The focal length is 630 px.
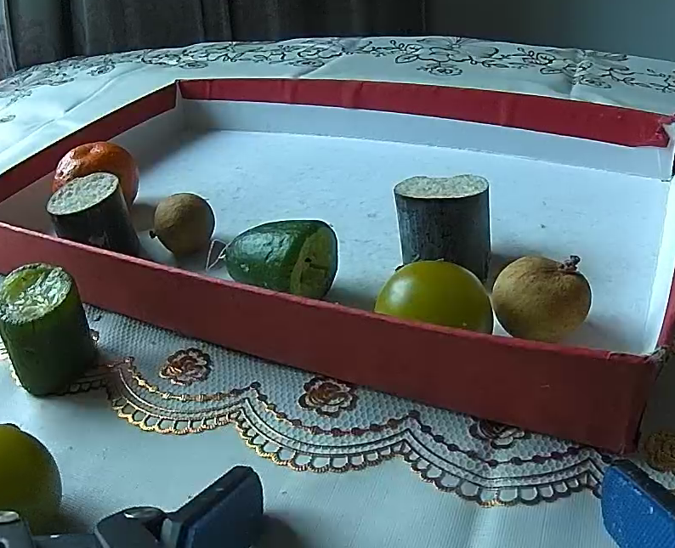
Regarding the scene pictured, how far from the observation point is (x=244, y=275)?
21.8 centimetres

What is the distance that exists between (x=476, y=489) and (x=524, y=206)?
153mm

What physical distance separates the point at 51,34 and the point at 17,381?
2.409 ft

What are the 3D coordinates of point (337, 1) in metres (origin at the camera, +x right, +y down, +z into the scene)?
(-0.014, -0.528, 1.155)

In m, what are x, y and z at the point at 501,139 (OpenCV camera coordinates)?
(0.082, -0.070, 0.312)

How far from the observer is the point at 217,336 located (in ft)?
0.68

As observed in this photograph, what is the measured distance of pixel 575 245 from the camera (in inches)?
9.47

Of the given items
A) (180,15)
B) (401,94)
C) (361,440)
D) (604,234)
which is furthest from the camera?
(180,15)

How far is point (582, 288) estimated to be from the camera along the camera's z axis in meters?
0.18

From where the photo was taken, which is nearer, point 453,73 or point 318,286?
point 318,286

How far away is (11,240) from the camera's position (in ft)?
0.81

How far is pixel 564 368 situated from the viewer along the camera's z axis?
0.473ft

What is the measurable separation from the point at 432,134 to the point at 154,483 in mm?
233

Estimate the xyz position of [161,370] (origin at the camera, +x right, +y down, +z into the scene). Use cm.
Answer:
(-6.0, 3.1, 20.7)

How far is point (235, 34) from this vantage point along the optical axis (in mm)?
977

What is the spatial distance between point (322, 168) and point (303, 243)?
12.2cm

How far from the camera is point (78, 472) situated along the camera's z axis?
0.562ft

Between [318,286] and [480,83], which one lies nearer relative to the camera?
[318,286]

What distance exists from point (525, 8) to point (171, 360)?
111.4 centimetres

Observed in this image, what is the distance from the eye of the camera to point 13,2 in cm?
72.6

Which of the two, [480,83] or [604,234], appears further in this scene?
[480,83]

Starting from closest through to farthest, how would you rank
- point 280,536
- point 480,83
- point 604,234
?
point 280,536 → point 604,234 → point 480,83
